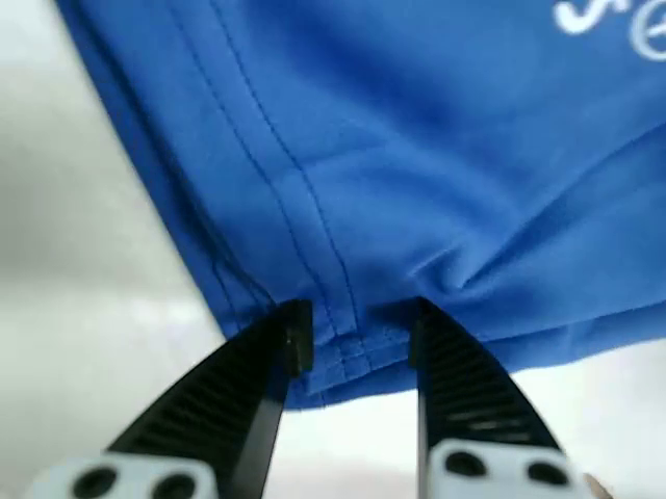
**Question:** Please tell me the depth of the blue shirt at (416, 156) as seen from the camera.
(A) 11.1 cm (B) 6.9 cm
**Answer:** (A)

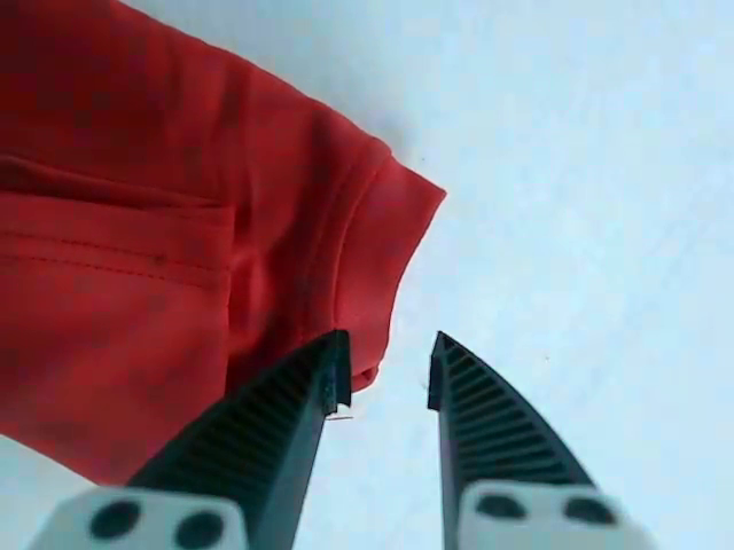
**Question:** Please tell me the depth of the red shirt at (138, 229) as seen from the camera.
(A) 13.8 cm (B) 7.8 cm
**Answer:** (A)

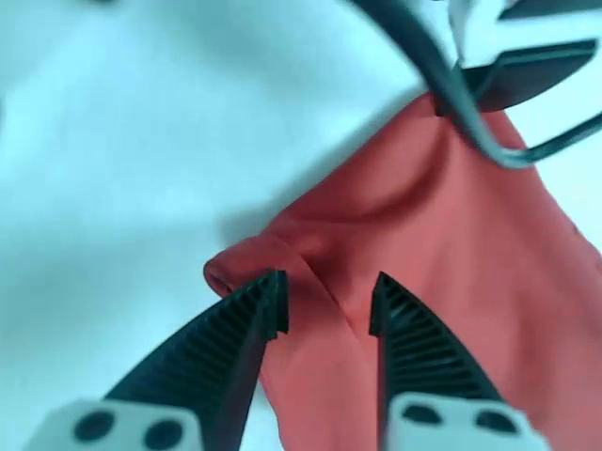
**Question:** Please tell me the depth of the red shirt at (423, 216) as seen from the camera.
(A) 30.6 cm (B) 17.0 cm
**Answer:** (B)

